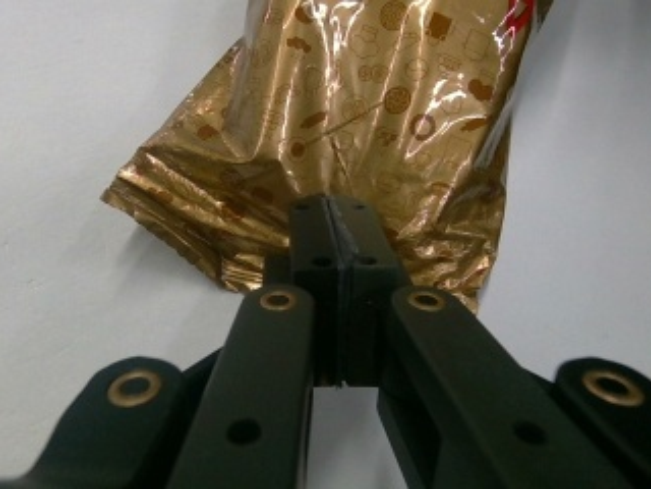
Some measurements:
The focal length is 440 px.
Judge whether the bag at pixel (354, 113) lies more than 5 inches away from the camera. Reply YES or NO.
NO
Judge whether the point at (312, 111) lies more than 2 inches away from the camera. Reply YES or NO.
YES
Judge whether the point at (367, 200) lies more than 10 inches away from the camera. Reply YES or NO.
NO
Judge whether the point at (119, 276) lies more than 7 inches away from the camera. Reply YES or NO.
NO
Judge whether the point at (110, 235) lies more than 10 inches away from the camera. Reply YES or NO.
NO
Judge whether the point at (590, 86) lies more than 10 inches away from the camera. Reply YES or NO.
NO
